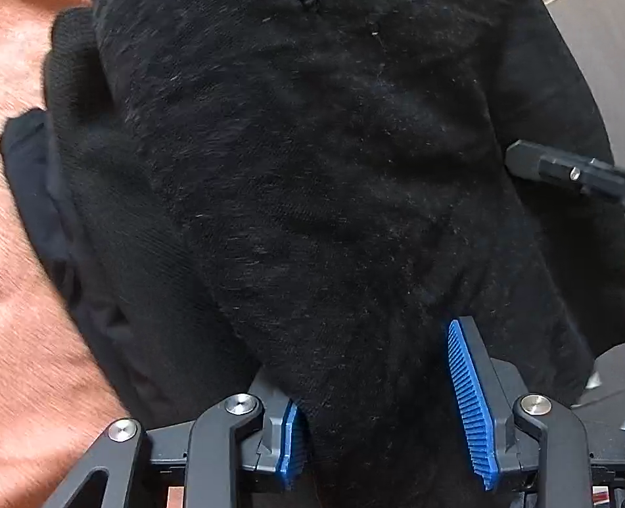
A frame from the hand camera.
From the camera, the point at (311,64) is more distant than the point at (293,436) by 1.2 inches.
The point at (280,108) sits 4.2 inches from the camera.
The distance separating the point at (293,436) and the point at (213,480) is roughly 1.0 inches.
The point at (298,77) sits 4.4 inches from the camera.
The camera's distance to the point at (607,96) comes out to 28.2 inches.
